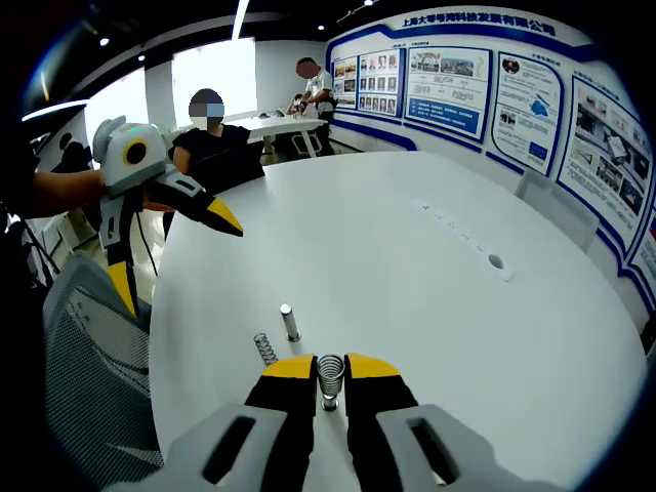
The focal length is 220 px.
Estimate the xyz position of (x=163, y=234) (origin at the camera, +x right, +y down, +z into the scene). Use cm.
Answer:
(-177.9, -20.5, 177.6)

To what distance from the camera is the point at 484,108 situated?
4.335 ft

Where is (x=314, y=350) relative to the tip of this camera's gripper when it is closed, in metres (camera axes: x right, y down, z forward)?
(-0.024, 0.047, 0.101)

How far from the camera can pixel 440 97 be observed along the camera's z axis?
172.2 centimetres

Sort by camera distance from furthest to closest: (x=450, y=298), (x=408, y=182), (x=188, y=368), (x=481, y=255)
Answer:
(x=408, y=182)
(x=481, y=255)
(x=450, y=298)
(x=188, y=368)

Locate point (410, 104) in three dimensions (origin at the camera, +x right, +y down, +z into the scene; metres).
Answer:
(1.004, -1.912, 2.148)

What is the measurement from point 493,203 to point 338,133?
4164mm

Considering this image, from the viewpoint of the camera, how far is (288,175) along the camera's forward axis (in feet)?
2.06

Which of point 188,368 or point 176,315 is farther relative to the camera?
point 176,315

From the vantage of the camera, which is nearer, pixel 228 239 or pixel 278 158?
pixel 228 239

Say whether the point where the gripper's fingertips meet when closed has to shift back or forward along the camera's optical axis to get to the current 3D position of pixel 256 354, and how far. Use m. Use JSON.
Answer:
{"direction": "forward", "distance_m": 0.093}

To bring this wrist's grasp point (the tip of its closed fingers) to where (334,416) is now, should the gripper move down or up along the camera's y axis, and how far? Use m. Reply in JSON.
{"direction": "down", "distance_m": 0.097}

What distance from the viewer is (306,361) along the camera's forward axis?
95 millimetres

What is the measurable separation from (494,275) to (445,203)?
0.27 m

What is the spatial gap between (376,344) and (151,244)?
2.38 metres

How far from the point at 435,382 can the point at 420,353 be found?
4.2 centimetres

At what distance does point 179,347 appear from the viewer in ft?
0.69

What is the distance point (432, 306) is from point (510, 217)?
50.2 cm

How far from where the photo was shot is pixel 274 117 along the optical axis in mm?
2688

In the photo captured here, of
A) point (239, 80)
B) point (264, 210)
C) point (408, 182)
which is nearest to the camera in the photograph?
point (264, 210)

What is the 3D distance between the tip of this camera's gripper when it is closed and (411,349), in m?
0.14

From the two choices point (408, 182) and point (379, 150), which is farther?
point (379, 150)

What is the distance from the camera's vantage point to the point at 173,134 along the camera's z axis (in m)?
2.52

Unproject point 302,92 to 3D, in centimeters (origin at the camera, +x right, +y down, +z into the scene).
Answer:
(-60.3, -335.5, 357.5)

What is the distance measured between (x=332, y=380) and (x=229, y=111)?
470.6 cm

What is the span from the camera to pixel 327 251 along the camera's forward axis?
14.05 inches

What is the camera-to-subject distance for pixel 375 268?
328 millimetres
